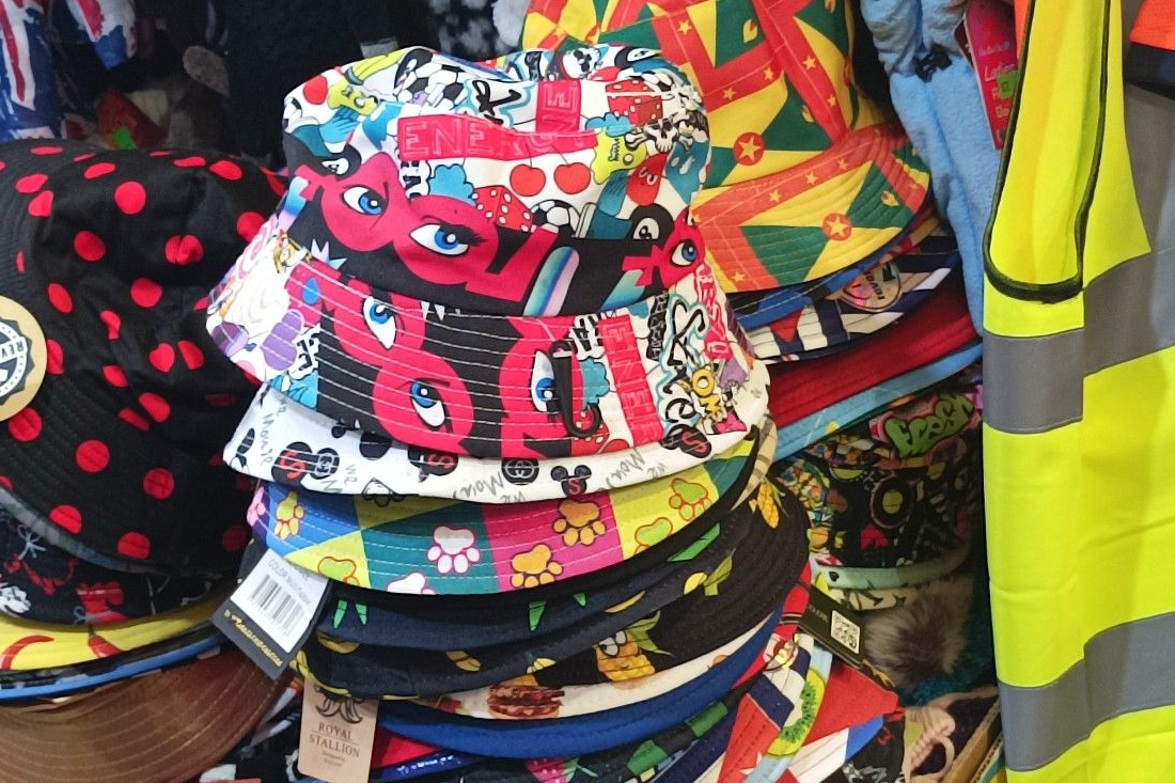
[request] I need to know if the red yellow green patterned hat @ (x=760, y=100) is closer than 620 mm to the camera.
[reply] No
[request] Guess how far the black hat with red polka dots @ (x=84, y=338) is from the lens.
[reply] 49.6 in
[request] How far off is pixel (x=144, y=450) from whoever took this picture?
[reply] 50.0 in
